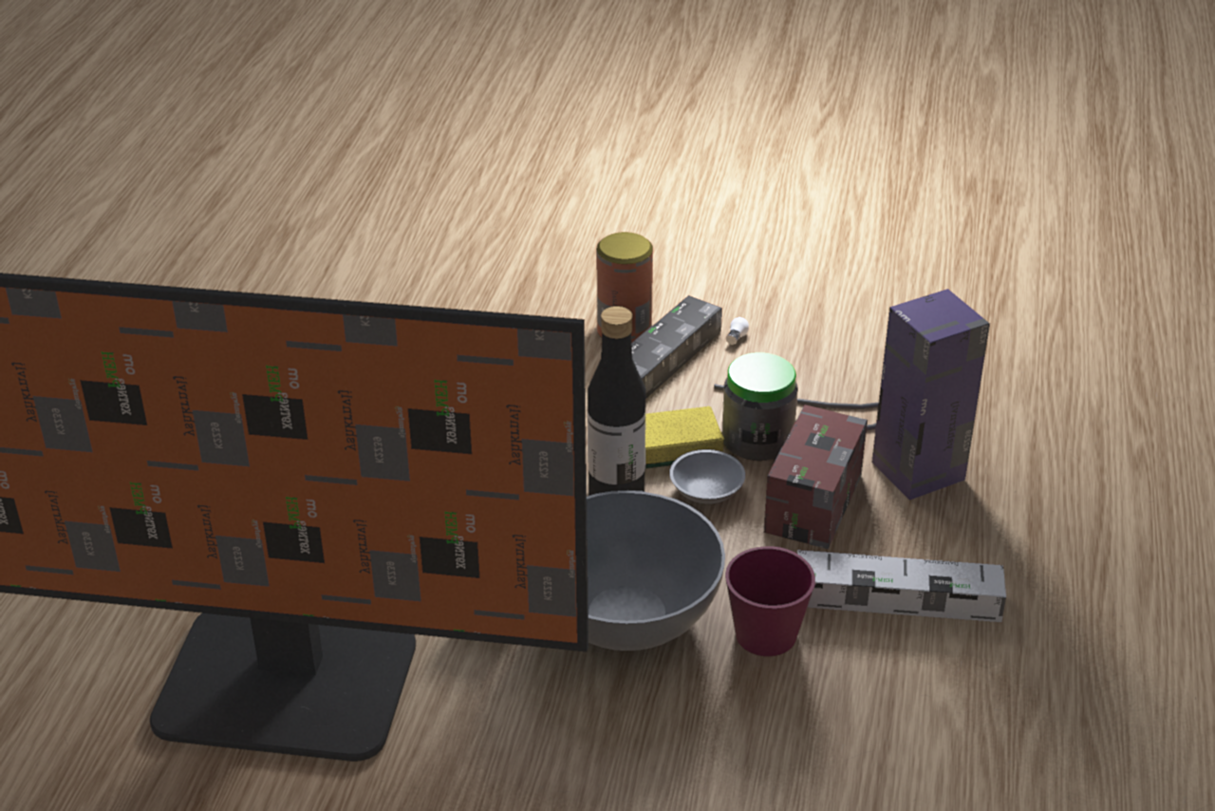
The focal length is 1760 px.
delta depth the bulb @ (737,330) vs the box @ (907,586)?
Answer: 1.2 ft
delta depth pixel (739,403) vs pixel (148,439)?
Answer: 1.3 ft
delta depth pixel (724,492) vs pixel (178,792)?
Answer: 1.0 ft
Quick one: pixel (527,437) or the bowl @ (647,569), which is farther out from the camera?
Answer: the bowl @ (647,569)
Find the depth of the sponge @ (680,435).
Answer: 6.2 ft
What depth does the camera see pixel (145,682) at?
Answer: 5.4 ft
